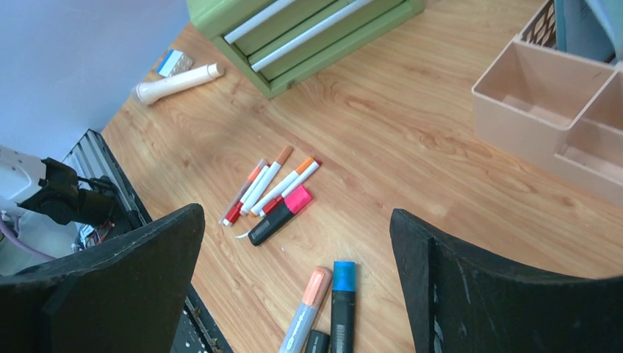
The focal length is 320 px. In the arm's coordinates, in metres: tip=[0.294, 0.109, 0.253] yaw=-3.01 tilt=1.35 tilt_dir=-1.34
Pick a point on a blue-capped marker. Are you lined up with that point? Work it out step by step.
Blue-capped marker: at (344, 268)
Where the gripper would land if lowered straight down: (394, 277)
Gap right in the picture: about -0.052 m
Gap up in the picture: about 0.012 m
Picture right, in the arm's axes = (cos(yaw), sin(yaw)) = (cos(-3.01), sin(-3.01)) = (-0.991, -0.131)
Picture up, in the arm's axes = (-sin(yaw), cos(yaw)) = (0.131, -0.991)
Move = gap right * picture right + gap up * picture up = -0.052 * (-0.991, -0.131) + 0.012 * (0.131, -0.991) = (0.053, -0.005) m
New position = tip + move = (0.294, 0.109) + (0.053, -0.005) = (0.347, 0.104) m
Length of the move = sqrt(0.053^2 + (-0.005)^2) = 0.053 m
Lined up (within 0.02 m)? 0.053 >= 0.02, so no
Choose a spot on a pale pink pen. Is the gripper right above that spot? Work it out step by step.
Pale pink pen: at (262, 162)
Where the gripper would land if lowered straight down: (394, 277)
Gap right in the picture: about -0.179 m
Gap up in the picture: about 0.181 m
Picture right, in the arm's axes = (cos(yaw), sin(yaw)) = (cos(-3.01), sin(-3.01)) = (-0.991, -0.131)
Picture up, in the arm's axes = (-sin(yaw), cos(yaw)) = (0.131, -0.991)
Move = gap right * picture right + gap up * picture up = -0.179 * (-0.991, -0.131) + 0.181 * (0.131, -0.991) = (0.201, -0.156) m
New position = tip + move = (0.294, 0.109) + (0.201, -0.156) = (0.495, -0.047) m
Length of the move = sqrt(0.201^2 + (-0.156)^2) = 0.254 m
Lined up (within 0.02 m)? 0.254 >= 0.02, so no
